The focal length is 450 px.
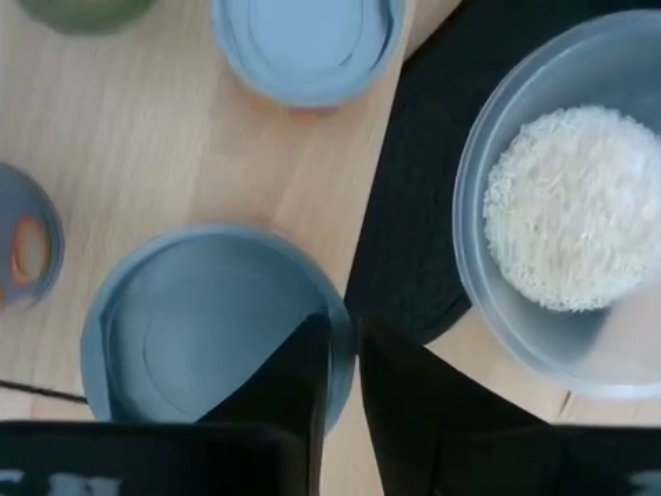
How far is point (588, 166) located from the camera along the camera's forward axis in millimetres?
224

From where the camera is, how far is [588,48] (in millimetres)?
187

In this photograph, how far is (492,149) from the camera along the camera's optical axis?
0.609 feet

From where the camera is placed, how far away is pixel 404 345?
0.289ft

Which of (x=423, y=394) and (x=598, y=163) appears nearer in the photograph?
(x=423, y=394)

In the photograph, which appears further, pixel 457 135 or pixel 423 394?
pixel 457 135

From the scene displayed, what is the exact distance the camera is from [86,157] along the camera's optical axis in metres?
0.174

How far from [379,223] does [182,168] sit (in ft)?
0.322

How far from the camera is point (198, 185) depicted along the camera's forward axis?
0.181 meters

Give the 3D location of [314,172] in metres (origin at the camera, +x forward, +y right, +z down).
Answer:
(0.187, -0.007, -0.031)

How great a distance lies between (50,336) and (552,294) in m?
0.234

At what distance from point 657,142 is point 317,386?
23.6 centimetres

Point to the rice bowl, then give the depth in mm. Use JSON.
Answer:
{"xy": [599, 207], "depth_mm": 226}

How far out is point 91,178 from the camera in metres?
0.175

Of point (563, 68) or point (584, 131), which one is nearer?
point (563, 68)

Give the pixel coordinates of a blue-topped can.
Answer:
(215,328)

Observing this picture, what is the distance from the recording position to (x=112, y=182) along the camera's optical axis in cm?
17.6

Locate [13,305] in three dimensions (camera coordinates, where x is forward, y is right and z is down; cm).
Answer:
(15.2, -11.5, 2.1)

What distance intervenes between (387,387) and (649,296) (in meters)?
0.212
